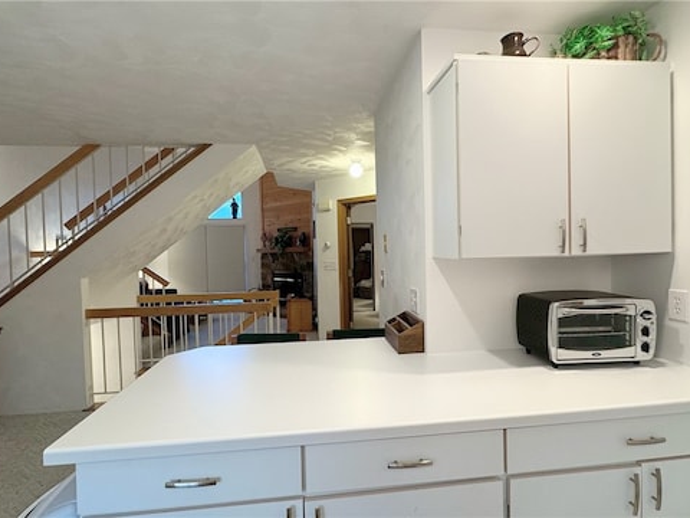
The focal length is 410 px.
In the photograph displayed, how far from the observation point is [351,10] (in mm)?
1696

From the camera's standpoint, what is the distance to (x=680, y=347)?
1670mm

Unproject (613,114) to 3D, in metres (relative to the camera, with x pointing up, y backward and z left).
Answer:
(0.56, -1.61, -1.05)

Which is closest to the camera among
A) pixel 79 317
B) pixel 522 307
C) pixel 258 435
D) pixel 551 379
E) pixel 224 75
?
pixel 258 435

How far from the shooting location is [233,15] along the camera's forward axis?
1.71 meters

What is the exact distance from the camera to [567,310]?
5.38 feet

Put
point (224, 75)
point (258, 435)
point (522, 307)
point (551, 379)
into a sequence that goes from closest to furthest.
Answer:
point (258, 435), point (551, 379), point (522, 307), point (224, 75)

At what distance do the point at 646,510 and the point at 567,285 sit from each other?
0.98 meters

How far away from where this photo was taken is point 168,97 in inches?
102

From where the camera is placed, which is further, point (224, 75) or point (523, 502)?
point (224, 75)

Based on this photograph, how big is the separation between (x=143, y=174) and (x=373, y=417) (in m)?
4.02

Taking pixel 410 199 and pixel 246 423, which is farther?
pixel 410 199

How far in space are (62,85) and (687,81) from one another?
3.07m

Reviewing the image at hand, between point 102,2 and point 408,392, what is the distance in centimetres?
188

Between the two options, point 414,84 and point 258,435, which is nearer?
point 258,435

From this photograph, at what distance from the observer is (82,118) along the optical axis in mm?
2941

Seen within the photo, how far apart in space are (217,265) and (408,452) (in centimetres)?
890

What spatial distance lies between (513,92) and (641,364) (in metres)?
1.20

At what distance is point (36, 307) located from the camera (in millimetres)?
3698

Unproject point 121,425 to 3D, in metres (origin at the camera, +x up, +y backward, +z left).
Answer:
(-0.48, -1.19, 0.64)

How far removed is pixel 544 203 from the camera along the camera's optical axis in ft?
5.25

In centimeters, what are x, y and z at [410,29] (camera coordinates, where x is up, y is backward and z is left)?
(102, -185, -29)

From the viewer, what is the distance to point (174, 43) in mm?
1929
